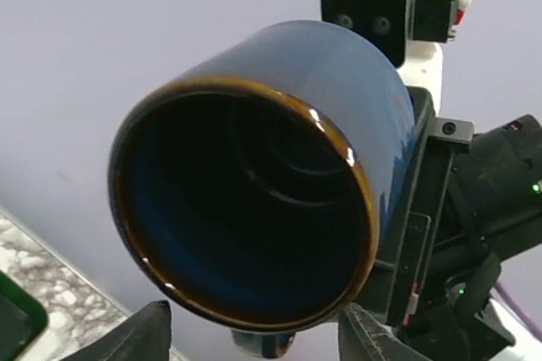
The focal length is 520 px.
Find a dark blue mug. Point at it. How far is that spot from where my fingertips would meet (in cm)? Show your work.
Where the fingertips would meet: at (252, 313), depth ≈ 14.9 cm
Dark blue mug: at (259, 168), depth ≈ 16.7 cm
Ahead = object depth - fingertip depth = 16.7 - 14.9 = 1.8 cm
Right of the fingertips ≈ 0.1 cm
Down from the fingertips ≈ -4.4 cm
Straight-line distance = sqrt(ahead^2 + right^2 + down^2) = sqrt(1.8^2 + 0.1^2 + (-4.4)^2) = 4.8 cm
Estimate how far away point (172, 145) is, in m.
0.133
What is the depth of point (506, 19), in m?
0.549
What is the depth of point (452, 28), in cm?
24.2
